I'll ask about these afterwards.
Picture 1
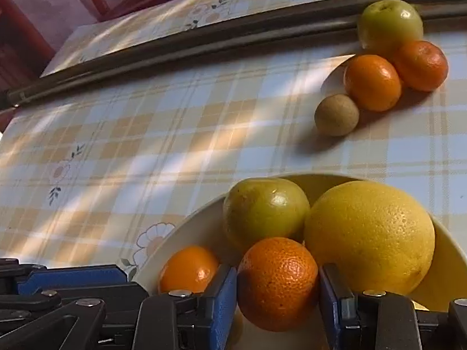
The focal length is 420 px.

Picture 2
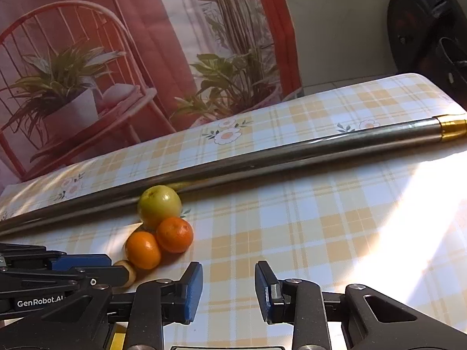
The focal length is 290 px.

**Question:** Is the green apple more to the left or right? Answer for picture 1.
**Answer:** right

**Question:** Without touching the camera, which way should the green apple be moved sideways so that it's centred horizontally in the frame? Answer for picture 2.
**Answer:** right

